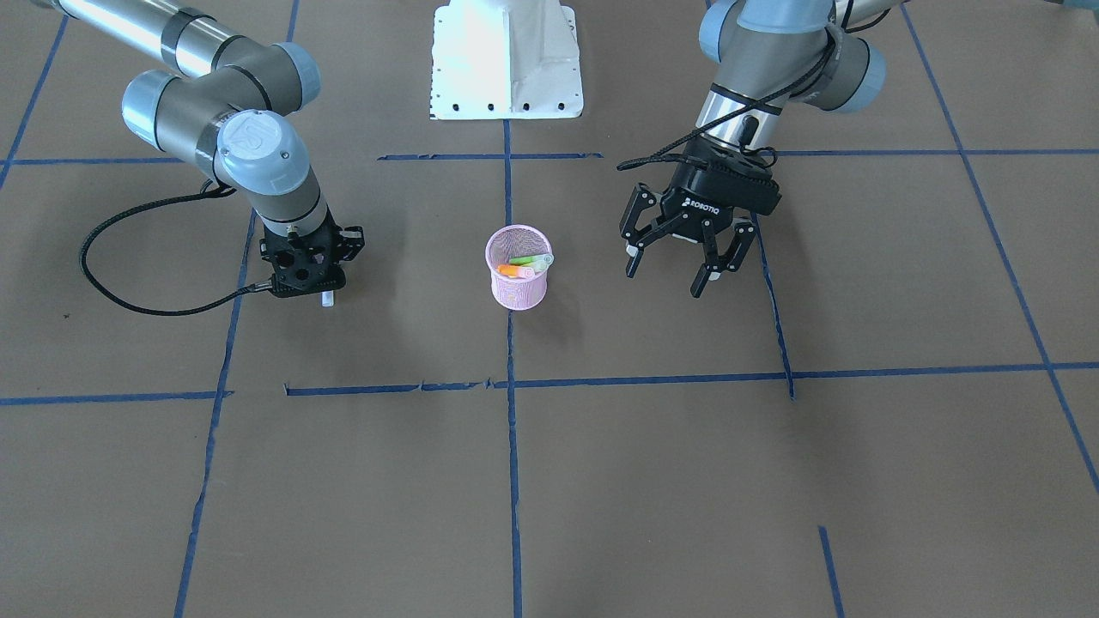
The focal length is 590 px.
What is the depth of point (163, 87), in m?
0.60
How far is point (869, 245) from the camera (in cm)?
95.9
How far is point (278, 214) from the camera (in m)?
0.65
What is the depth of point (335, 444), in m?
0.79
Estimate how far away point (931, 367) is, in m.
0.88
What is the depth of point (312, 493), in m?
0.76
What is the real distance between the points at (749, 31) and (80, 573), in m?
0.96
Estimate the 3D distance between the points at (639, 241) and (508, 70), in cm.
48.5
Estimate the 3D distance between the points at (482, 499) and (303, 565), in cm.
23.0
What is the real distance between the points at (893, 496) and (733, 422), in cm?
22.5
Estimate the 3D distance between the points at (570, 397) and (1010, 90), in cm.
103.8
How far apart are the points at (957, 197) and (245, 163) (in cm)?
107.8
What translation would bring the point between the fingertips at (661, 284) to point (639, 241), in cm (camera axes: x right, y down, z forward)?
-3.2, -4.6, -3.7
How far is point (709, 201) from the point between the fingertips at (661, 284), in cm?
12.2
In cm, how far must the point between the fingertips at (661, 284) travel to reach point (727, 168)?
18.8
